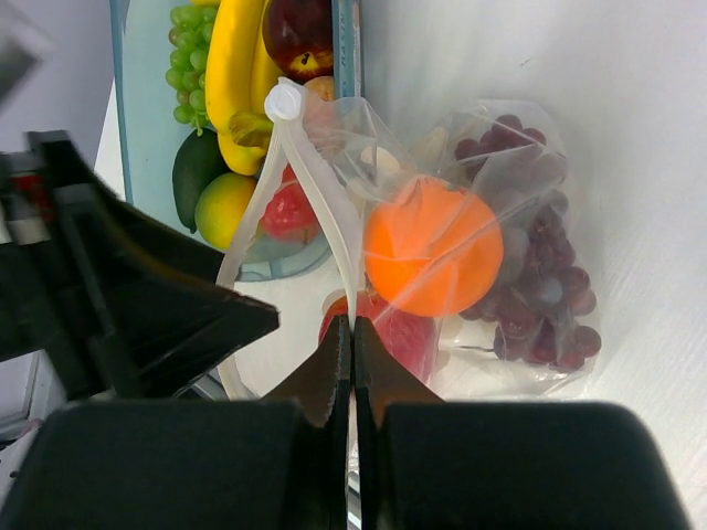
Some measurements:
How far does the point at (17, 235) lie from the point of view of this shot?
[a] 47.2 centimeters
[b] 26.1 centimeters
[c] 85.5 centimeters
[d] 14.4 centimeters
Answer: [d] 14.4 centimeters
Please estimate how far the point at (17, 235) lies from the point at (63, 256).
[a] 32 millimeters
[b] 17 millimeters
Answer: [b] 17 millimeters
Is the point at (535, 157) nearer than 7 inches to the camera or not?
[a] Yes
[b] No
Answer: [b] No
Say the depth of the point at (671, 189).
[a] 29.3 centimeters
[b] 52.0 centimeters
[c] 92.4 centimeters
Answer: [a] 29.3 centimeters
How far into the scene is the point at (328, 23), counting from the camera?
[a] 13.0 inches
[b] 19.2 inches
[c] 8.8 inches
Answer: [a] 13.0 inches
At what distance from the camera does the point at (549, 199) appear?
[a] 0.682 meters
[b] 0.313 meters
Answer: [b] 0.313 meters
